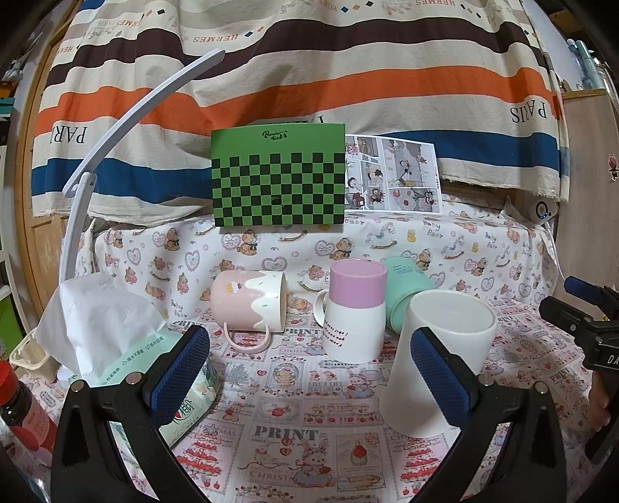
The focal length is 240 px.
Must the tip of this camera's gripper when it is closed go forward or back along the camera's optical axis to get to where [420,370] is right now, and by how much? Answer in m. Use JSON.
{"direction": "back", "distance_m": 0.039}

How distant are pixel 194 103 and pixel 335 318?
0.398 m

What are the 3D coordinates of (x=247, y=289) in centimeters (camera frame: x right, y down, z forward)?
(-7.5, 3.9, 28.5)

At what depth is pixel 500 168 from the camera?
0.334 m

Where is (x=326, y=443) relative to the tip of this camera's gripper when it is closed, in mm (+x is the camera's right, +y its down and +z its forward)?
(15, 119, 23)

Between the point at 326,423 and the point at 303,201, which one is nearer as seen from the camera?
the point at 326,423

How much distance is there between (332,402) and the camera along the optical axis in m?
0.200

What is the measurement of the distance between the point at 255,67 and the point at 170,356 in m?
0.392

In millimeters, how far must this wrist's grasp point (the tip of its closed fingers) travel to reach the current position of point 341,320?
128

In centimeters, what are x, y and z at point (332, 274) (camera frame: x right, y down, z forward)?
(2.6, 1.7, 25.4)

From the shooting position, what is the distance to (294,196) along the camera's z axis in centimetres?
29.6

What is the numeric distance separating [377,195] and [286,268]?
0.714 feet

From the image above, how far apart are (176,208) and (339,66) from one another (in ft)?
1.356

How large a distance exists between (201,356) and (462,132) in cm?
53.8

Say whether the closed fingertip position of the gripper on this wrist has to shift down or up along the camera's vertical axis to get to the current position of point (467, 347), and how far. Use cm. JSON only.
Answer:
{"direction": "down", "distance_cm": 2.3}

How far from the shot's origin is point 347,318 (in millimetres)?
246

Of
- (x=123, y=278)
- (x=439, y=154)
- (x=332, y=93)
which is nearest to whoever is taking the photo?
(x=123, y=278)

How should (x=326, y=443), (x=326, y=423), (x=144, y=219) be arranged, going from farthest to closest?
(x=144, y=219) → (x=326, y=423) → (x=326, y=443)

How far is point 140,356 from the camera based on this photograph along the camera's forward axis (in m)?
0.154

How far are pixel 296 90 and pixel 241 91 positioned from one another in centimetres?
9.6

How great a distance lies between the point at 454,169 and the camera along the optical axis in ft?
1.313

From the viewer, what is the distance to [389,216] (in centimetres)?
36.8

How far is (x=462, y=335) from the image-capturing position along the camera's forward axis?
12.1 centimetres

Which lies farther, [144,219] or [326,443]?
[144,219]

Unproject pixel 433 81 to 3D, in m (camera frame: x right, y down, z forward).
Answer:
(0.257, -0.365, 0.336)

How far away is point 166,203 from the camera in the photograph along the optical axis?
0.350m

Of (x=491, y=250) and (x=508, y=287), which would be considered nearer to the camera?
(x=491, y=250)
